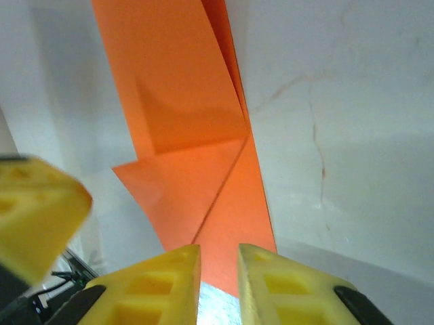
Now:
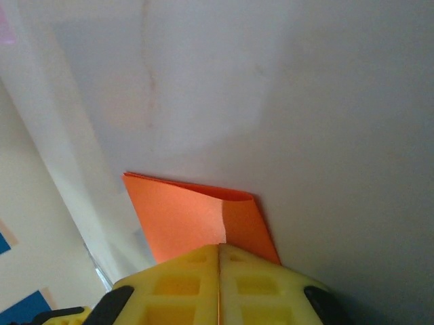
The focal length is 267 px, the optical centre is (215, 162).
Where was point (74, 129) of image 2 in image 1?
[40, 17]
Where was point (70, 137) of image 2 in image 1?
[37, 35]
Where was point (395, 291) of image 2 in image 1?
out of view
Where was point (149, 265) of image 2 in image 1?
[95, 128]
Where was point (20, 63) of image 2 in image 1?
out of view
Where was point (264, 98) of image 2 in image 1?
out of view
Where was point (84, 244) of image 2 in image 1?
hidden
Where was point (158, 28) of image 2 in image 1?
out of view
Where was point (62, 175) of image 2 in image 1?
[26, 120]
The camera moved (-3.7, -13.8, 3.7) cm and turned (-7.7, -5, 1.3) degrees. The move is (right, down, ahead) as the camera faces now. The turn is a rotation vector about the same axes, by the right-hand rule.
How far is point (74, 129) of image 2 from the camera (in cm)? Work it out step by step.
Match in image 1: (40, 17)
Lens distortion: small
With the camera's turn undone = (40, 17) rotated by (7.7, 5, -1.3) degrees = (55, -20)
Parallax in y = -20 - 129 = -149 px
Pixels from centre = -20 - 162 = -182 px
Depth = (focal length · move down - pixels from centre · move ahead) / parallax = (267 · (-13.8) - (-182) · 3.7) / (-149) = (-3684.6 - (-673.4)) / (-149) = -3011.2 / (-149) = 20.2 cm
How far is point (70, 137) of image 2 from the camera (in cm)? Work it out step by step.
Match in image 1: (37, 35)
Lens distortion: small
With the camera's turn undone = (37, 35) rotated by (7.7, 5, -1.3) degrees = (54, 0)
Parallax in y = 0 - 137 = -137 px
Pixels from centre = 0 - 162 = -162 px
Depth = (focal length · move down - pixels from centre · move ahead) / parallax = (267 · (-13.8) - (-162) · 3.7) / (-137) = (-3684.6 - (-599.4)) / (-137) = -3085.2 / (-137) = 22.5 cm
